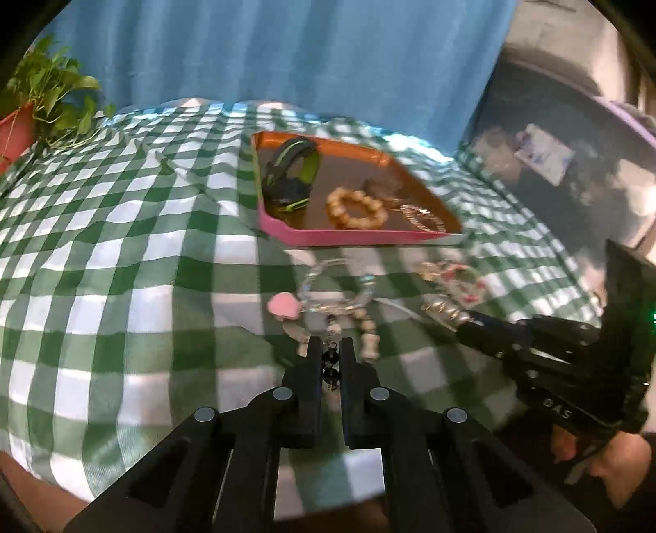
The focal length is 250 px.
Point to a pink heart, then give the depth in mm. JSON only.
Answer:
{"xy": [282, 305], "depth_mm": 157}

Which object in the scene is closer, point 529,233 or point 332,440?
point 332,440

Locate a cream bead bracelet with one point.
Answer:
[356, 206]

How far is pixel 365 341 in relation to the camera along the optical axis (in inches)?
6.36

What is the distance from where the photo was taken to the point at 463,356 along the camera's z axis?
0.571 feet

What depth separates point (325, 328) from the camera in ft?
0.533

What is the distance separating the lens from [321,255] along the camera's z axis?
20.6cm

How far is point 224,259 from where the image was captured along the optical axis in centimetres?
17.3

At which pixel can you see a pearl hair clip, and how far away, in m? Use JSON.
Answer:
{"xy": [445, 313], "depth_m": 0.179}

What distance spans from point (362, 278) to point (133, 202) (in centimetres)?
23.4

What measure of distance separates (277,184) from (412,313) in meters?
0.161

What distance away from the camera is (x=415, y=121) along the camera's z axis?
534 millimetres

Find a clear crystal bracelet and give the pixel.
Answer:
(340, 283)

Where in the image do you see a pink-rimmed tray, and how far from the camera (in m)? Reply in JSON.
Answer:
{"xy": [282, 231], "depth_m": 0.199}

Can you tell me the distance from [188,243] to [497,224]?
0.493 metres

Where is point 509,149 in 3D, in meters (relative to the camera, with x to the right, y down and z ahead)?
(0.501, -0.356, 0.502)

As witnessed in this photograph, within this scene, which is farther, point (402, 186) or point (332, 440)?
point (402, 186)

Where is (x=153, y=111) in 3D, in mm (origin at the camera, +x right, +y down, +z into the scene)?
(-406, -383, 379)

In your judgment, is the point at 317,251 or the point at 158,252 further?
the point at 317,251

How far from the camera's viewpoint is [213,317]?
0.462 feet

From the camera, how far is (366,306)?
0.602ft

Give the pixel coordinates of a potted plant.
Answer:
(45, 98)

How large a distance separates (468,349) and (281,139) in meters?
0.384
